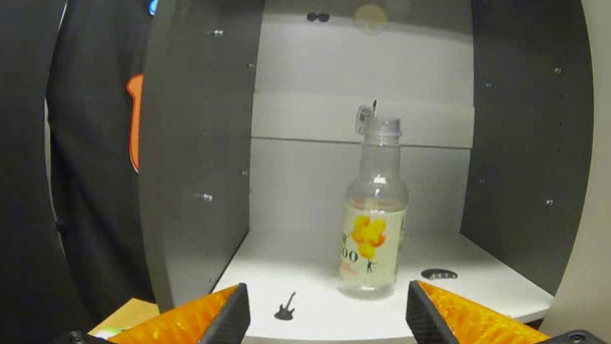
the spot at (542, 186) z distance from camera (cm): 28
lens-to-spot at (406, 142) distance (cm): 47
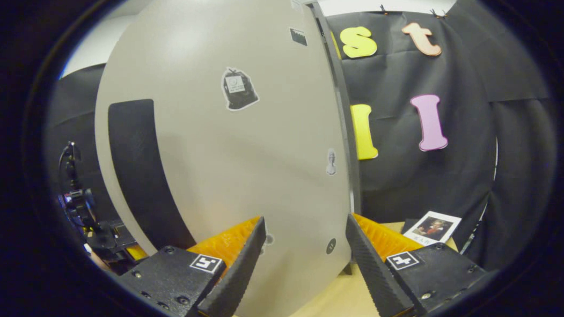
the spot at (435, 112) z distance from camera (cm): 52
lens-to-spot at (439, 181) distance (cm): 56
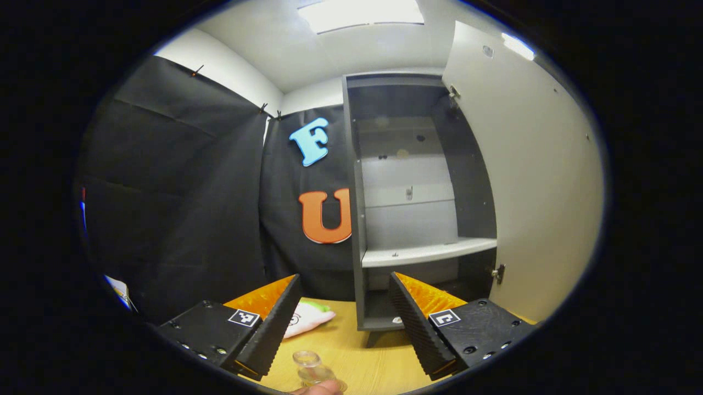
the spot at (283, 301) z distance from camera (cm): 9
lens-to-spot at (402, 199) distance (cm): 63
